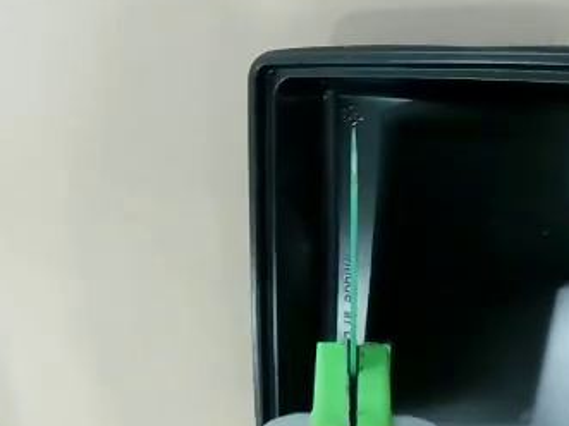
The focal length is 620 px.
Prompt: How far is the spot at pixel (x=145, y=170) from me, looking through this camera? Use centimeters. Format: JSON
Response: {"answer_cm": 31}

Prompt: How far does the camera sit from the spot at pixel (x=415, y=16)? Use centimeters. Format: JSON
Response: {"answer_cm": 20}

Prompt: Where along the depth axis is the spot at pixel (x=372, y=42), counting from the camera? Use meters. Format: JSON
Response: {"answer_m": 0.21}

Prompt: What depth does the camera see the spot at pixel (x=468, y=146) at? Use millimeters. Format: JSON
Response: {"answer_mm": 189}

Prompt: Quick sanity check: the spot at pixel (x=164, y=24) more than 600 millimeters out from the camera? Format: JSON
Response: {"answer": false}

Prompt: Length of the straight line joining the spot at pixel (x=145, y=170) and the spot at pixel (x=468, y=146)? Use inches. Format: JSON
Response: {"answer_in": 7}

